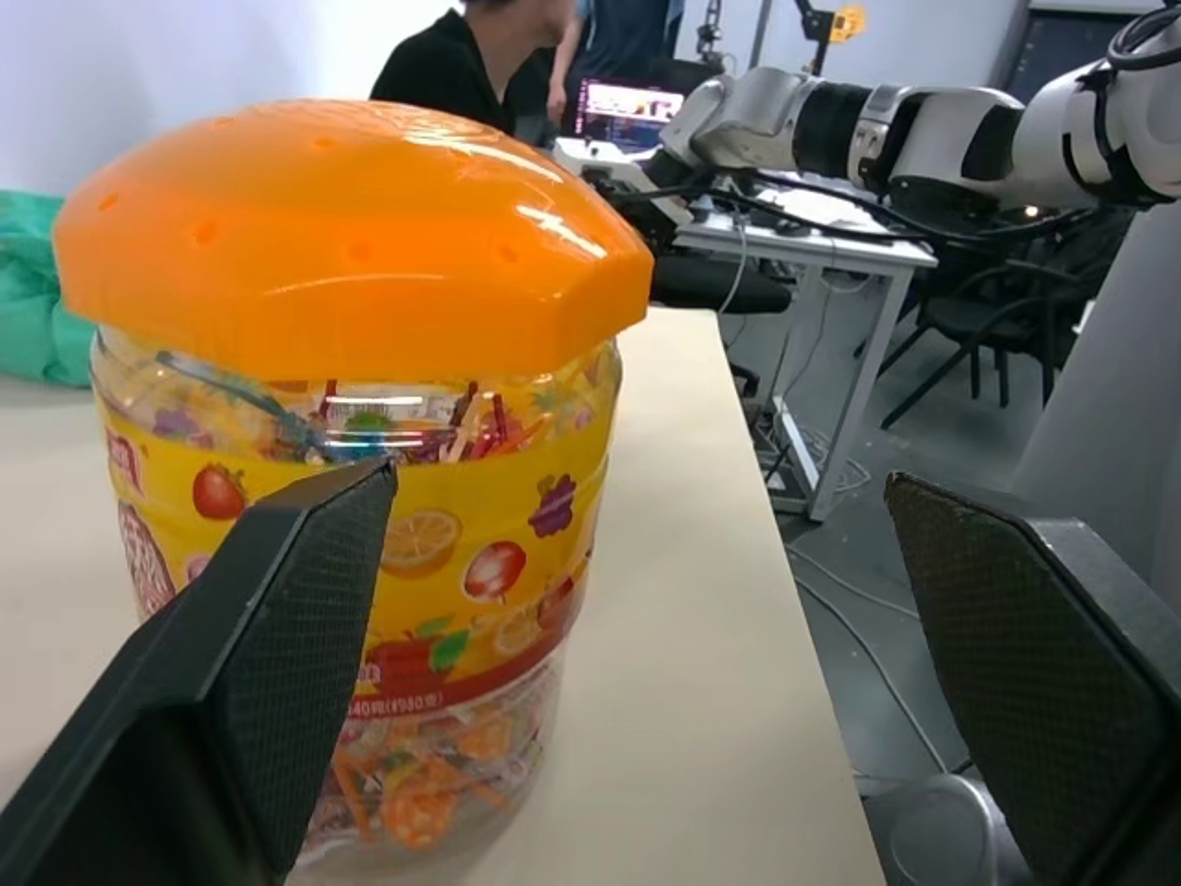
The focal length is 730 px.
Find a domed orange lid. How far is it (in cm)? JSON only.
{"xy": [366, 240], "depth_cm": 11.8}
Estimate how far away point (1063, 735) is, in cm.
6.5
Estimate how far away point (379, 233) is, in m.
0.119
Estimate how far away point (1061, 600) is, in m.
0.066
